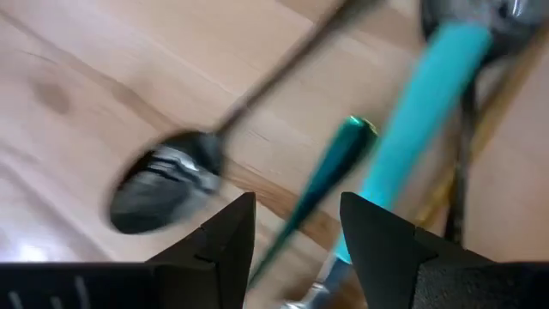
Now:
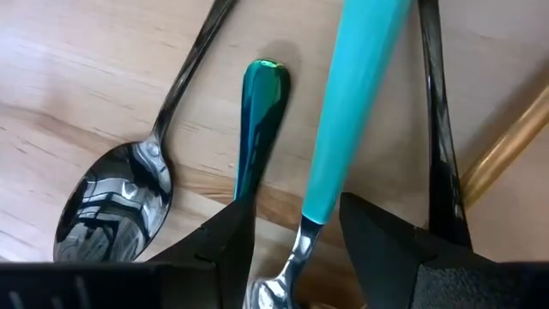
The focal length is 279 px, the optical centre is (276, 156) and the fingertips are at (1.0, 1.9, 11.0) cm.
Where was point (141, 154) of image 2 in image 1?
[201, 144]
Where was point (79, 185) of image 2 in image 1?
[138, 156]
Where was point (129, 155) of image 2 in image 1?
[190, 142]
